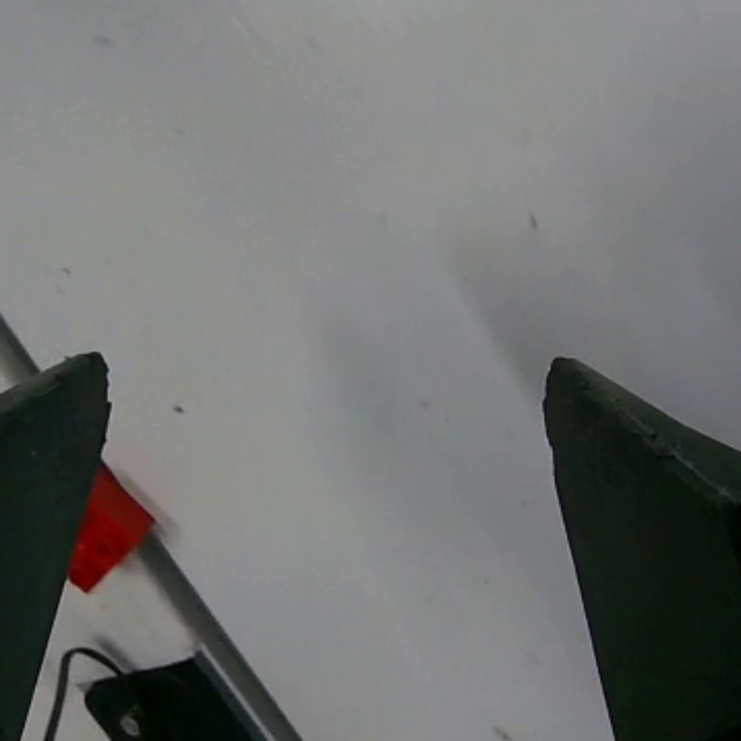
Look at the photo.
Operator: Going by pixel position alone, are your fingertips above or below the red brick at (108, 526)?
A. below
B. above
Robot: B.
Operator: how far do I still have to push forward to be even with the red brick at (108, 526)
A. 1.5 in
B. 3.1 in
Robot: A.
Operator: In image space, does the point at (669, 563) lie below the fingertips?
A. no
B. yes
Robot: B.
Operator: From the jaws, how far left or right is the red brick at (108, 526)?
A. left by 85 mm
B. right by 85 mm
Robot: A.
